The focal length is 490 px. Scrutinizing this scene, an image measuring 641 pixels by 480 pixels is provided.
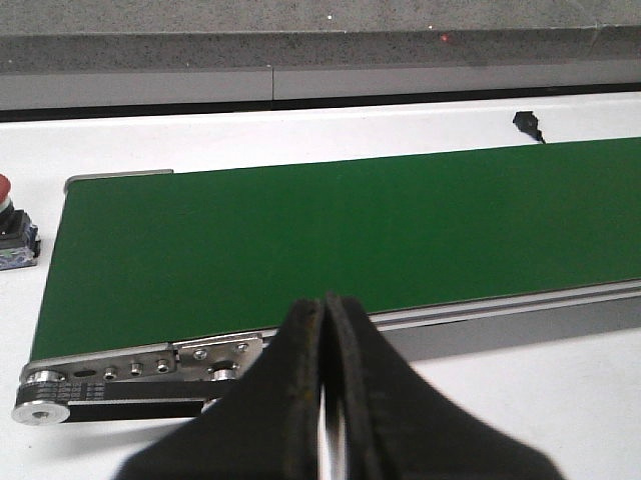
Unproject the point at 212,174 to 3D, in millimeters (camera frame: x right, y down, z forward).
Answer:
(-86, -34, 391)

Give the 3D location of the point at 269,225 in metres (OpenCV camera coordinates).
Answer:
(-0.038, 0.006, 0.358)

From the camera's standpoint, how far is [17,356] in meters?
0.348

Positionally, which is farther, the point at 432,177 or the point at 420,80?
the point at 420,80

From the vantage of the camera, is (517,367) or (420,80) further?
(420,80)

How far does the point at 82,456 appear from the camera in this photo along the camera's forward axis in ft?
0.998

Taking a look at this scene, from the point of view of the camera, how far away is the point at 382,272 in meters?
0.333

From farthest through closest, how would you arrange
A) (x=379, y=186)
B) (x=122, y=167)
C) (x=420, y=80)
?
(x=420, y=80) → (x=122, y=167) → (x=379, y=186)

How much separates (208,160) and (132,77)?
0.123 metres

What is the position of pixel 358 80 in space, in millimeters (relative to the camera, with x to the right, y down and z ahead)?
(43, -162, 580)

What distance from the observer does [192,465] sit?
55 mm

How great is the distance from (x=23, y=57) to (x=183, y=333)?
36.3 centimetres

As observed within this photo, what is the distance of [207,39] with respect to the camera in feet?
1.640

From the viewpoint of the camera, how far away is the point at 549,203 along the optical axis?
1.286 feet

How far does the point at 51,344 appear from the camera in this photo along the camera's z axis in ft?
0.923

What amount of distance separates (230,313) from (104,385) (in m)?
0.078

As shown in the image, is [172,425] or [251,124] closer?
[172,425]

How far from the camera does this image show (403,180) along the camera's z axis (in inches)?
15.76

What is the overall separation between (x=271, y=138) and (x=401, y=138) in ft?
0.477

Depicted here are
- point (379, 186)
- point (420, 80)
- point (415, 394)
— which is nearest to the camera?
point (415, 394)

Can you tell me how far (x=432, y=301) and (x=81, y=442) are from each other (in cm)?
23.8

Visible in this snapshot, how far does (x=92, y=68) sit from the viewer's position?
0.505 metres
